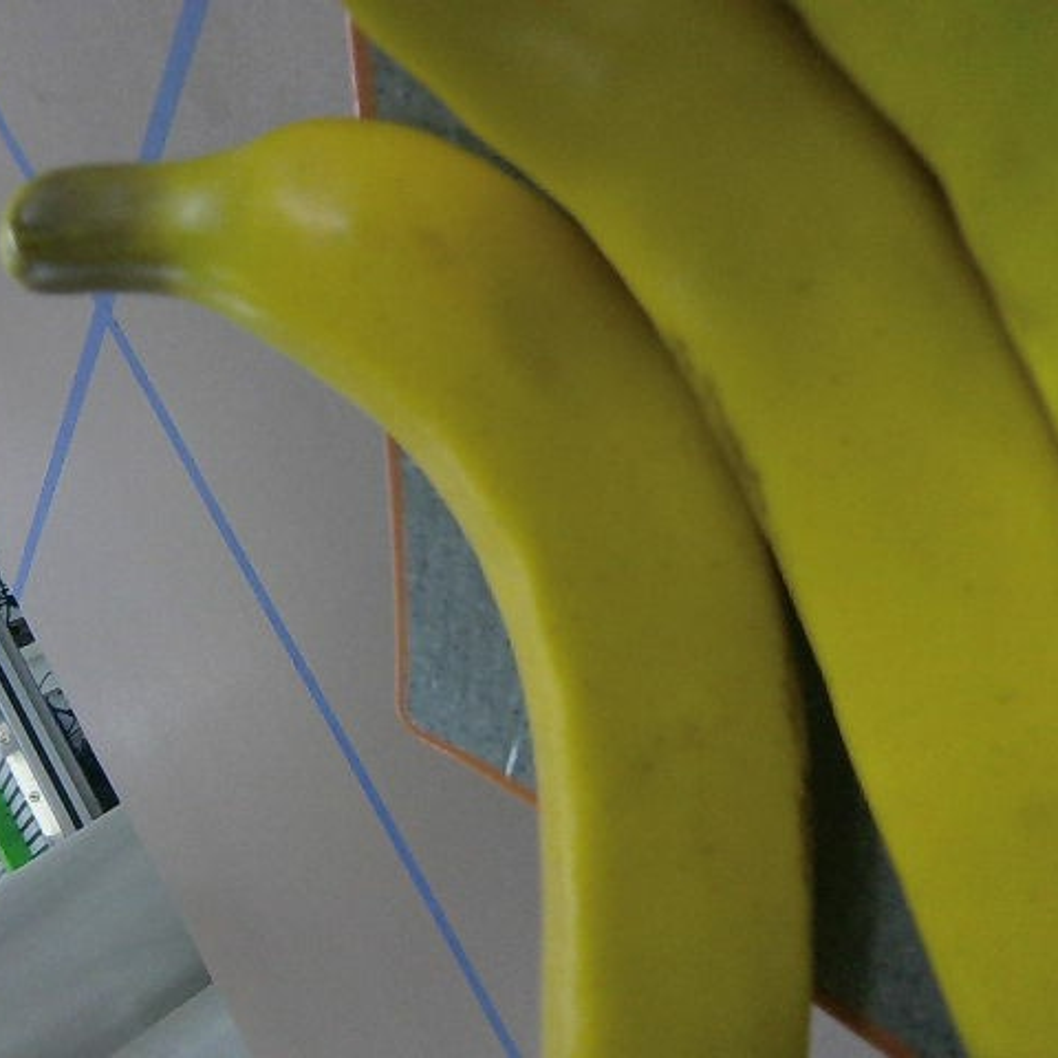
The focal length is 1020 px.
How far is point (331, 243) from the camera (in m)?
0.114
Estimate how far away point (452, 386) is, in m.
0.111
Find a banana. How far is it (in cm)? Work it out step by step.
Pixel: (426, 285)
Edge pixels: (232, 153), (807, 996)
Span in pixels = √((807 − 232)² + (996 − 153)²) = 1020 px
Actual span ≈ 11.7 cm
Depth = focal length × actual span / span in pixels = 1020 × 11.7 / 1020 = 11.7 cm
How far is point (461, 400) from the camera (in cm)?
11.1
